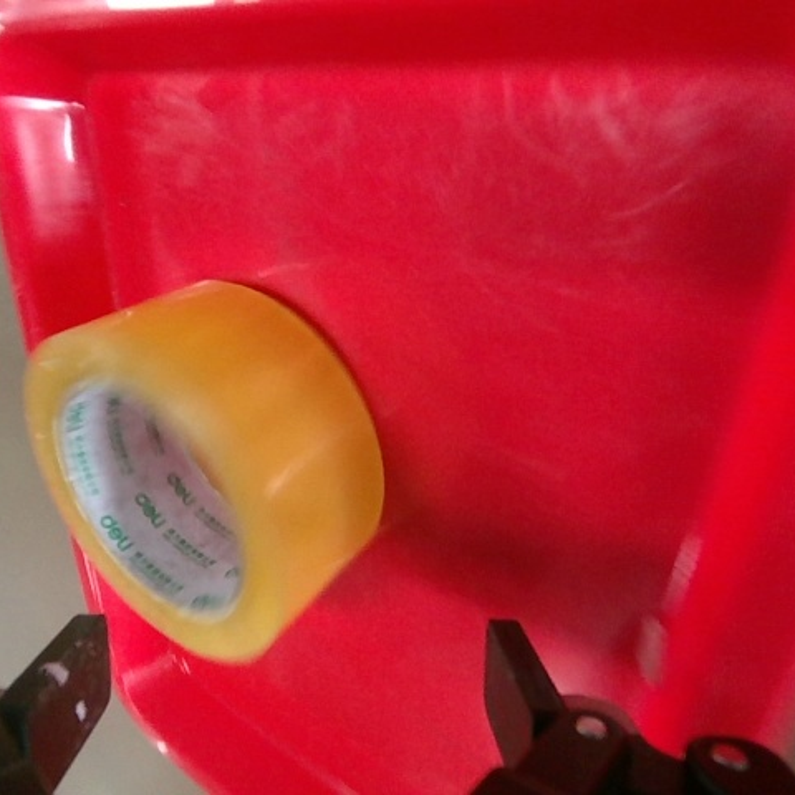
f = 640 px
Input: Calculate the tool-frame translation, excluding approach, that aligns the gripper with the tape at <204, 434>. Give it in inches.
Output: left by 1 in and up by 2 in
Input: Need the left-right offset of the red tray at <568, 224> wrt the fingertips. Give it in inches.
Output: right by 2 in
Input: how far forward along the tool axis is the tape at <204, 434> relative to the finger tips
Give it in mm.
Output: 6 mm
